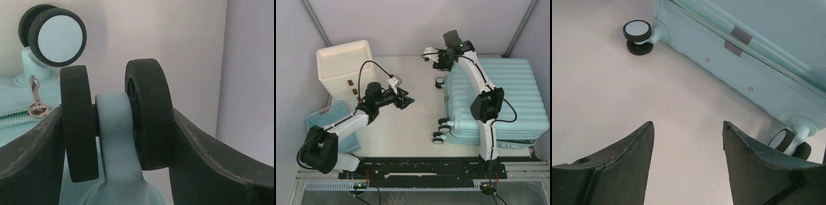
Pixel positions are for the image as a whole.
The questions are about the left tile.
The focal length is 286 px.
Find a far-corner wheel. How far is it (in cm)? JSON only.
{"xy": [148, 113], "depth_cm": 12.8}
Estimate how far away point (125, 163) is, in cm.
13.2
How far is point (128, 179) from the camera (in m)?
0.129
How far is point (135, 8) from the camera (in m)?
0.342
